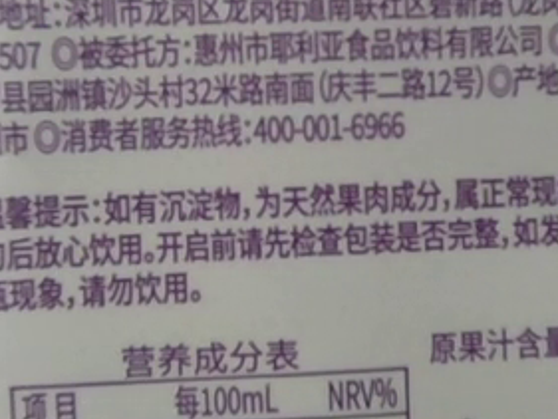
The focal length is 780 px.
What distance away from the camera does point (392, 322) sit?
0.190 ft

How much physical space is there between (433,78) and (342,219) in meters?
0.01

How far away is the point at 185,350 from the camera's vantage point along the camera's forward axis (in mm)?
58

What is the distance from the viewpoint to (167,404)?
0.06 metres

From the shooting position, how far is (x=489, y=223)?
0.06 metres

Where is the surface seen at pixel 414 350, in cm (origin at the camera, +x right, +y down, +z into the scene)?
(1.0, 1.0, 5.8)

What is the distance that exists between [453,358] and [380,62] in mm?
22

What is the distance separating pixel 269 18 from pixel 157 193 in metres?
0.01

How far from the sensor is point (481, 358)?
5.8cm

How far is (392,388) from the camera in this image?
0.192 ft

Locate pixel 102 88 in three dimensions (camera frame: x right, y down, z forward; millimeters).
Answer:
(-12, -9, 56)

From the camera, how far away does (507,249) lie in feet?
0.19

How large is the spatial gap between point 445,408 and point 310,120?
0.077 ft

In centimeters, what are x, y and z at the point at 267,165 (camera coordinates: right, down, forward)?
(-0.1, -0.3, 5.7)

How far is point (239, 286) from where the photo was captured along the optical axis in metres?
0.06

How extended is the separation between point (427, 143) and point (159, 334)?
2.4cm

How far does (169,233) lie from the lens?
5.7cm
